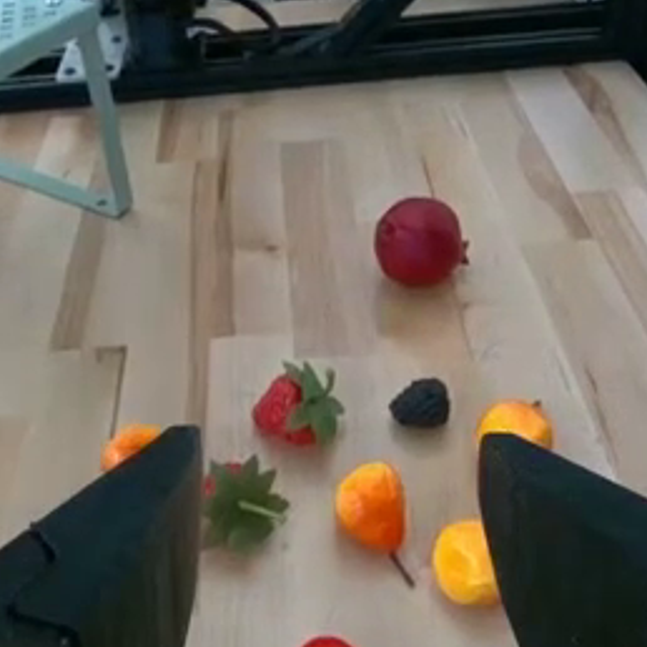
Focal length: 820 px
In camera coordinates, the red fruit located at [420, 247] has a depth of 42 cm.
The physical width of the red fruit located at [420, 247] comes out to 5 cm.
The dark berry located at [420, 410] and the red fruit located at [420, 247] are 10 cm apart.
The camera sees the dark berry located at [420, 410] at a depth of 36 cm.
